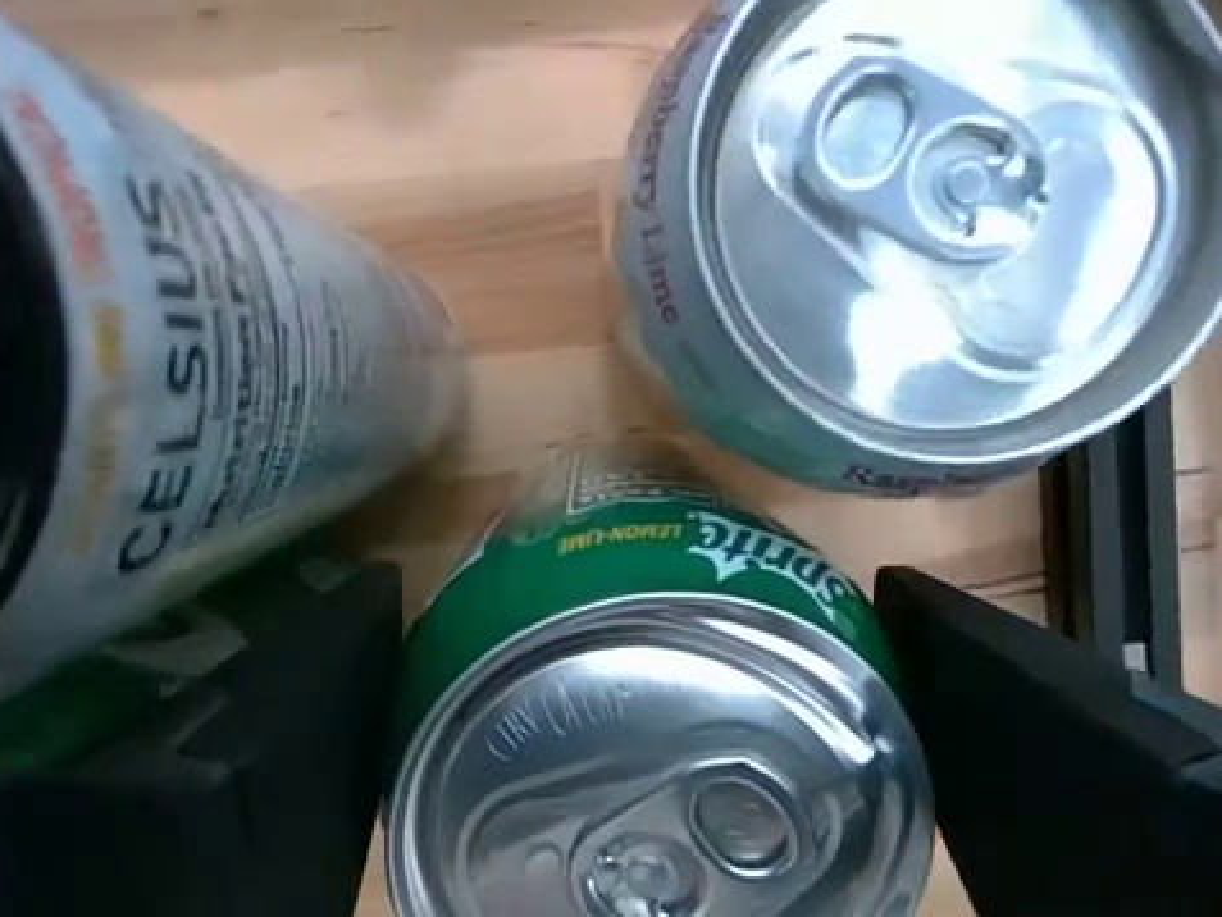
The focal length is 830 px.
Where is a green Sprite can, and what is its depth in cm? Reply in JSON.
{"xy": [657, 738], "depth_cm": 7.5}
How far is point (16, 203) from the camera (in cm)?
4.7
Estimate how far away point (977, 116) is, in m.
0.074
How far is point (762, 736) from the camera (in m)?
0.075
